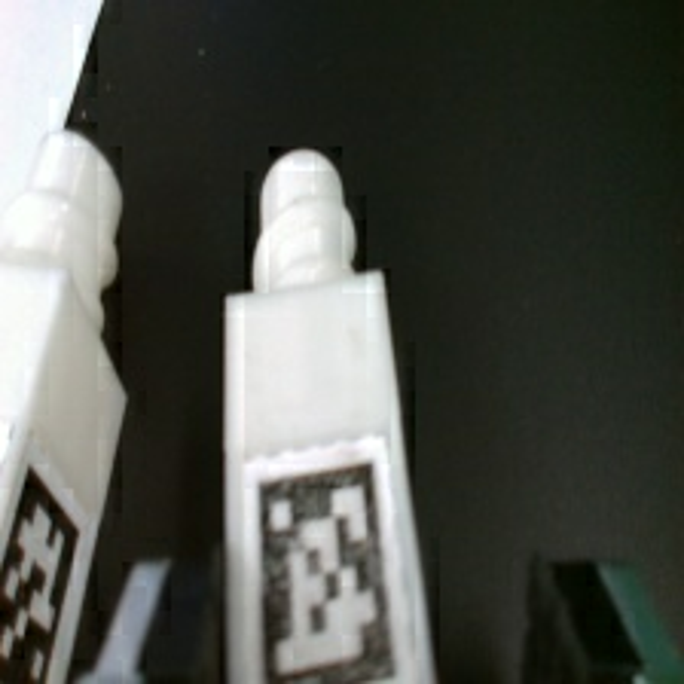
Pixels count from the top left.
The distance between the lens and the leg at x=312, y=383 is 89 millimeters.
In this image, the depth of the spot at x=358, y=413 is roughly 87 millimeters.
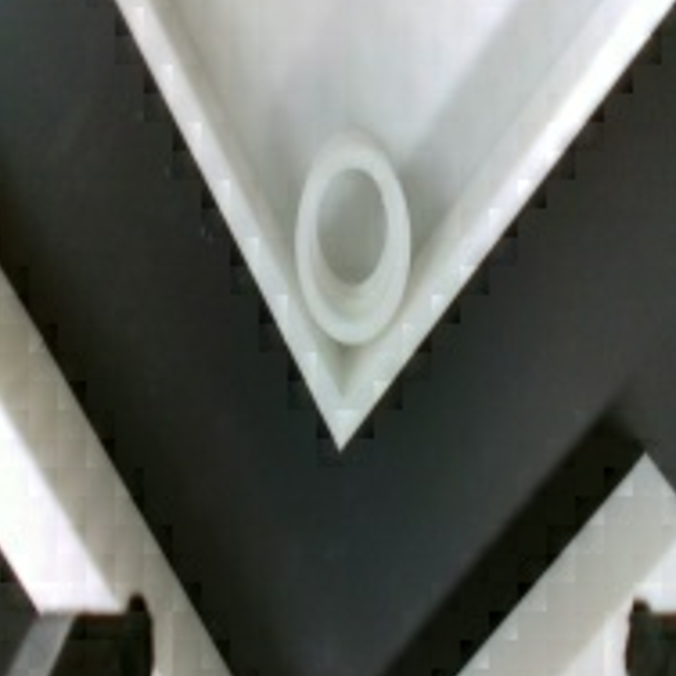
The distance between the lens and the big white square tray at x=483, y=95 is 179 millimeters.
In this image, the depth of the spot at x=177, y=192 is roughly 184 millimeters.
